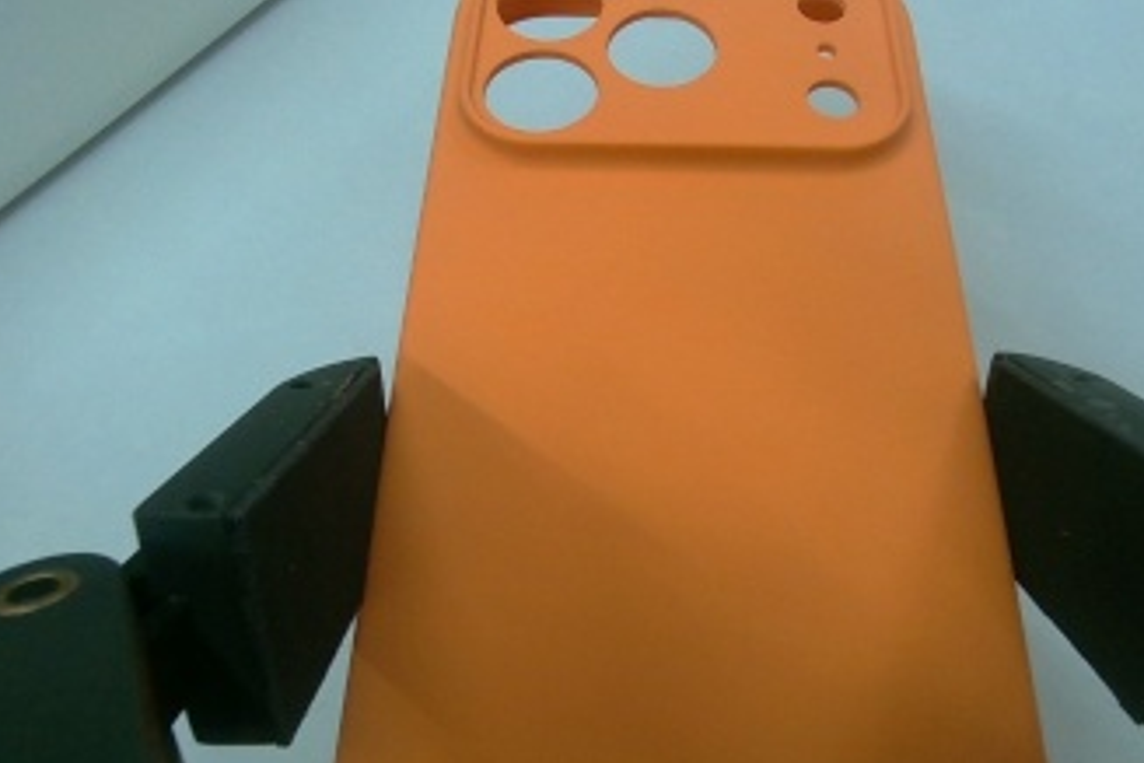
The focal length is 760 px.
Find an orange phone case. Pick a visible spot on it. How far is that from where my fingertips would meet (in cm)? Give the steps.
Where the fingertips would meet: at (688, 460), depth: about 11.2 cm
Orange phone case: at (687, 628), depth: about 7.7 cm
Ahead = object depth - fingertip depth = 7.7 - 11.2 = -3.5 cm
Right of the fingertips: about -0.3 cm
Down from the fingertips: about 1.5 cm
Straight-line distance = sqrt(ahead^2 + right^2 + down^2) = sqrt((-3.5)^2 + (-0.3)^2 + 1.5^2) = 3.8 cm
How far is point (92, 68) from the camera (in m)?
0.233
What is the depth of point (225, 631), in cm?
6.3
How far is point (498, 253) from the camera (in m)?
0.093
